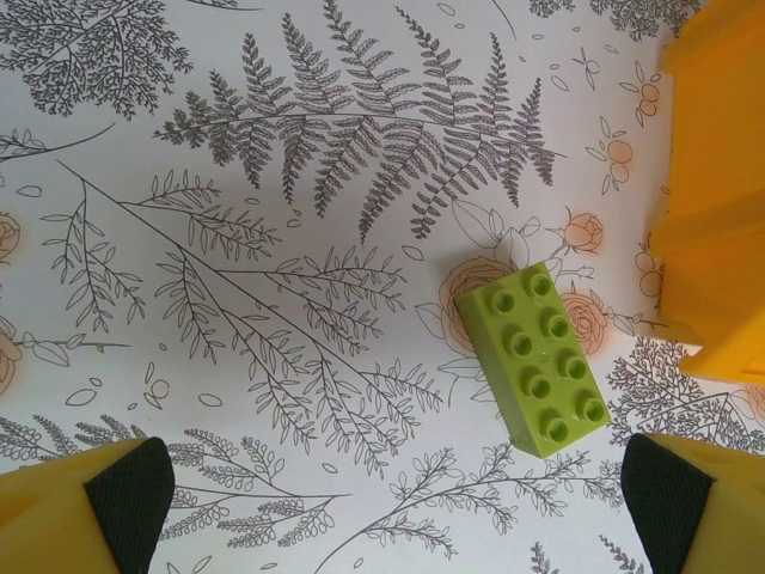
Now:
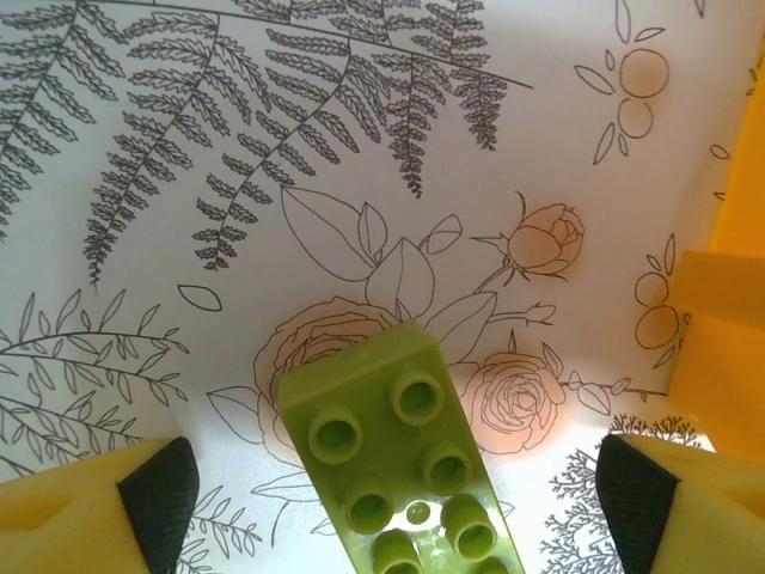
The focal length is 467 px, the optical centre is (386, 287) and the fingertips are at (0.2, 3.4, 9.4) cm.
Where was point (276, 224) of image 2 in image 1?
[449, 217]
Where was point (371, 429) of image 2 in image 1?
[517, 303]
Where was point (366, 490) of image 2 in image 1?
[520, 333]
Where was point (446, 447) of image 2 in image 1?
[556, 313]
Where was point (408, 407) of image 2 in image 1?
[537, 289]
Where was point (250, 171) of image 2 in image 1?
[437, 191]
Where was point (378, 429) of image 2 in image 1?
[523, 301]
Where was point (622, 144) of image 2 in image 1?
[614, 184]
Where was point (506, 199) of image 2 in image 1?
[560, 210]
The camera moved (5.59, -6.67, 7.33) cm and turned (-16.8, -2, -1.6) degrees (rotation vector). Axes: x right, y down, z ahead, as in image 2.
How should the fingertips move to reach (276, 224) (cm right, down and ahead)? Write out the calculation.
Same point in image 1: (449, 217)
Lens distortion: small
Without the rotation = (449, 217) rotated by (16.8, 2, 1.6) degrees = (477, 67)
Parallax in x = 477 - 276 = 201 px
Pixels from centre = 477 - 386 = 91 px
Depth = (focal length · move right - pixels from centre · move ahead) / parallax = (467 · 5.59 - 91 · 7.33) / 201 = (2610.53 - 667.03) / 201 = 1943.5 / 201 = 9.7 cm
Right of the camera = (x - centre x) · depth / focal length = (276 - 386) · 9.7 / 467 = -2.3 cm
Down from the camera = (y - centre y) · depth / focal length = (224 - 287) · 9.7 / 467 = -1.3 cm
From the fingertips = (right, down, depth) - fingertips = (-2.3, -1.3, 9.7) - (0.2, 3.4, 9.4) = (-2.5, -4.7, 0.3) cm
Between the fingers? no
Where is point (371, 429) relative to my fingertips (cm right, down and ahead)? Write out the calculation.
Same point in image 1: (517, 303)
Lens distortion: small
Without the rotation = (517, 303) rotated by (16.8, 2, 1.6) degrees = (541, 167)
Parallax in y = 167 - 429 = -262 px
Pixels from centre = 167 - 287 = -120 px
Depth = (focal length · move down - pixels from centre · move ahead) / parallax = (467 · (-6.67) - (-120) · 7.33) / (-262) = (-3114.89 - (-879.6)) / (-262) = -2235.29 / (-262) = 8.5 cm
Right of the camera = (x - centre x) · depth / focal length = (371 - 386) · 8.5 / 467 = -0.3 cm
Down from the camera = (y - centre y) · depth / focal length = (429 - 287) · 8.5 / 467 = 2.6 cm
From the fingertips = (right, down, depth) - fingertips = (-0.3, 2.6, 8.5) - (0.2, 3.4, 9.4) = (-0.5, -0.8, -0.9) cm
Between the fingers? maybe
